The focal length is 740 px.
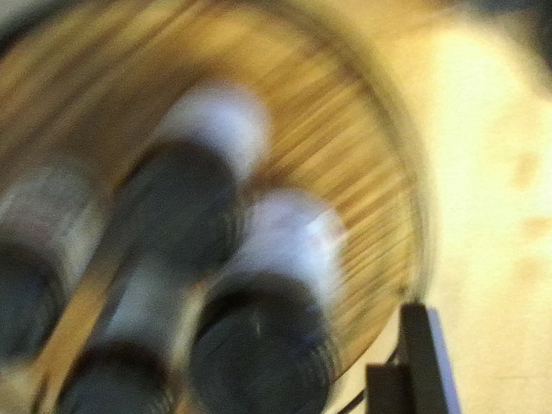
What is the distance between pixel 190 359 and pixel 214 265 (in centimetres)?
3.3

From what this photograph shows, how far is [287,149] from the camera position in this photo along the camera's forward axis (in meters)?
0.350

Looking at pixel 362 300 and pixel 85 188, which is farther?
pixel 362 300

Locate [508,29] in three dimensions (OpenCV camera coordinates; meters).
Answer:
(0.110, -0.084, 0.350)

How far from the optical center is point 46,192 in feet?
0.996

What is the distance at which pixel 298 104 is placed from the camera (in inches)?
13.46

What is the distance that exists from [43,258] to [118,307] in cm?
5.1

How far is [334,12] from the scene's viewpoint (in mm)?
350

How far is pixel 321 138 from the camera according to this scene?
34.8 cm

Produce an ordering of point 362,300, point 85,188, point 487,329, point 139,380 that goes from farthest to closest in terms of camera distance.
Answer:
point 487,329 > point 362,300 > point 85,188 > point 139,380

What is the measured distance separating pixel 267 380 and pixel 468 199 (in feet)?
0.593

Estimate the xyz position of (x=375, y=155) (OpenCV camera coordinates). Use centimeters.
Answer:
(4.8, -2.4, 34.9)

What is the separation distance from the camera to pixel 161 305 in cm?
31.1

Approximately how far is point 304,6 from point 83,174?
12.9cm

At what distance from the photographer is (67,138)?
35.2cm

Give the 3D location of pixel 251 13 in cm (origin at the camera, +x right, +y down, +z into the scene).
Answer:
(-0.9, -8.2, 32.7)

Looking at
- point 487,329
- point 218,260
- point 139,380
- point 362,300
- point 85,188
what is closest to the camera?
point 218,260

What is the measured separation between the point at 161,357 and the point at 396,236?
137 millimetres

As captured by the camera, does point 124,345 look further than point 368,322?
No

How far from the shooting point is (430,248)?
1.297ft

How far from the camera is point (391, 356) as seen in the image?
40.8cm

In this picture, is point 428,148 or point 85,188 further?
point 428,148

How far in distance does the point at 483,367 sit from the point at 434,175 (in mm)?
128
